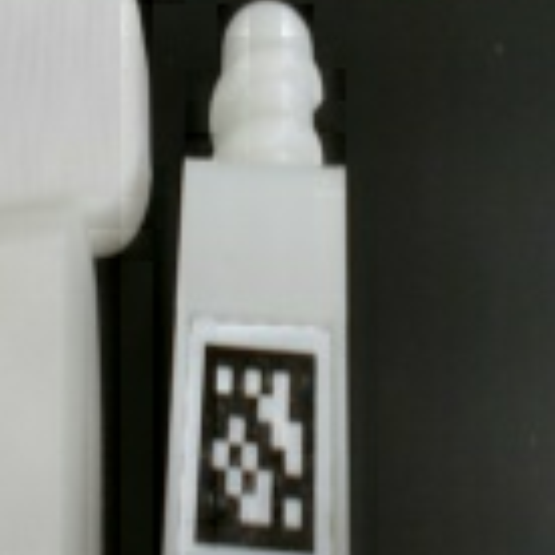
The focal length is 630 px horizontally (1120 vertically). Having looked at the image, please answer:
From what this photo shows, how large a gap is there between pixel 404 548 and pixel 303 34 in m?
0.066

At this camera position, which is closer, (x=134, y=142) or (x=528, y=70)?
(x=134, y=142)

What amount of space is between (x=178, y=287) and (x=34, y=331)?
2.6cm

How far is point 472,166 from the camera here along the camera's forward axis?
156mm

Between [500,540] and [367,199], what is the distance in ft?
0.171

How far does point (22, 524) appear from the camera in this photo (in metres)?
0.105

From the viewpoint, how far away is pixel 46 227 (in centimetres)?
11.9

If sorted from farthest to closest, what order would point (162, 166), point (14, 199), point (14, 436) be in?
point (162, 166) > point (14, 199) > point (14, 436)

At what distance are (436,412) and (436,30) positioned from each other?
5.8 cm

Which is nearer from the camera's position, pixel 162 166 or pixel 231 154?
pixel 231 154

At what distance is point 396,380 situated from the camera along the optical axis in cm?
14.2

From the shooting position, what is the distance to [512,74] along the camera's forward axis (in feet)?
0.532

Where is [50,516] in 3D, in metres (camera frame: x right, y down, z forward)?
(-0.038, 0.023, 0.105)

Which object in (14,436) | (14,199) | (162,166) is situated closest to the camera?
(14,436)

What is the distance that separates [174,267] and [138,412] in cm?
2.1

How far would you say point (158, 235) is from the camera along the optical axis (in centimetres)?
15.0

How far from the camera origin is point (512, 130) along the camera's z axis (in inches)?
6.23

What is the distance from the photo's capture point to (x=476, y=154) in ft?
0.514

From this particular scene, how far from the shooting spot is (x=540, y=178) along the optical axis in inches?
6.12

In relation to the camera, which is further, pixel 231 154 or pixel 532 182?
pixel 532 182

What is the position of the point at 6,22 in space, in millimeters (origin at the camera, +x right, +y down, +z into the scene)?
(-61, -32, 143)

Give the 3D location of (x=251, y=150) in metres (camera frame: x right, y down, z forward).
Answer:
(-0.005, -0.014, 0.128)

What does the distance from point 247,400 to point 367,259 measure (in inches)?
1.99
